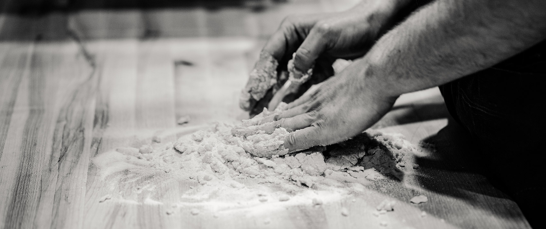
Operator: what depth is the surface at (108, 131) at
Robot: 973 millimetres, roughly.
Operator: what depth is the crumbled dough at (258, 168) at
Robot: 872 millimetres, roughly.
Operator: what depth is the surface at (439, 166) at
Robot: 909 millimetres, roughly.
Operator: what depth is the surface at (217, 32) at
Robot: 1259 millimetres, roughly.
